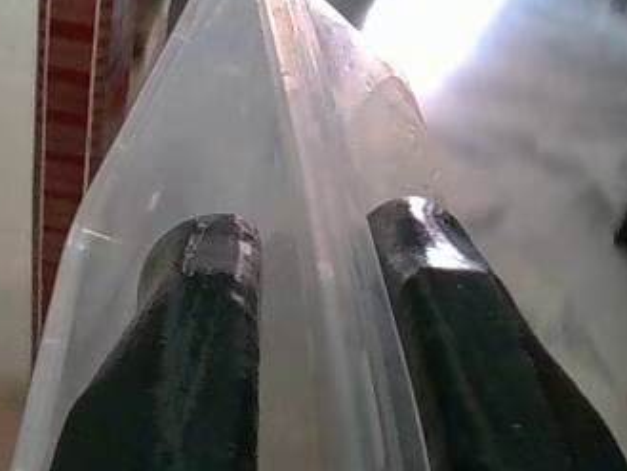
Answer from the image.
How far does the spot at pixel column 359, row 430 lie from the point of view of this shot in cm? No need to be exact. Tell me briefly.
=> That's 7cm.
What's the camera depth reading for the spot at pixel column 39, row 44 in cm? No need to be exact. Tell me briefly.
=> 69cm from the camera.
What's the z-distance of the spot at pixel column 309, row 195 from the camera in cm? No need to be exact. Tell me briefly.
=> The spot at pixel column 309, row 195 sits about 9cm away.
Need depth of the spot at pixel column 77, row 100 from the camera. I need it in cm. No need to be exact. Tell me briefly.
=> Maybe 72cm.
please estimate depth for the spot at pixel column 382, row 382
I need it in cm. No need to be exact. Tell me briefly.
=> Somewhere near 7cm.
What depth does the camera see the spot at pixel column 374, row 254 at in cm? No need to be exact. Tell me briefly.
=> It's about 9cm away.
